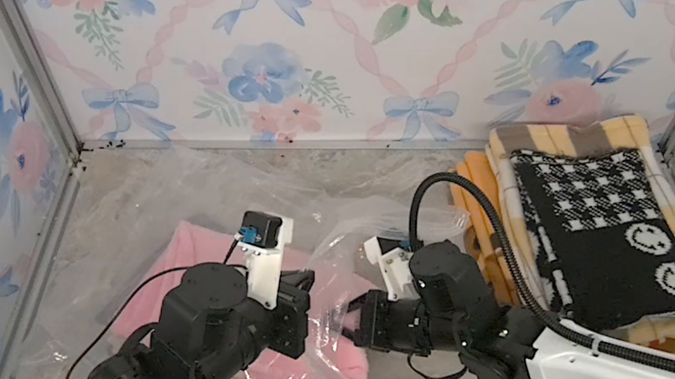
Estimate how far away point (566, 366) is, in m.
0.57
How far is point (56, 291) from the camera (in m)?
1.04
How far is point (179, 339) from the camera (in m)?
0.51
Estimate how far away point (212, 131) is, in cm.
124.3
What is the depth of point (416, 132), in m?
1.27
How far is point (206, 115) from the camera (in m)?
1.23
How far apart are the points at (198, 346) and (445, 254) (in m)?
0.28
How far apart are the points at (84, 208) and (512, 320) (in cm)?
82.2
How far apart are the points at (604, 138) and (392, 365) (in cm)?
55.5
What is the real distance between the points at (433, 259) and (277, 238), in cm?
16.7
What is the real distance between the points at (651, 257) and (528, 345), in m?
0.41
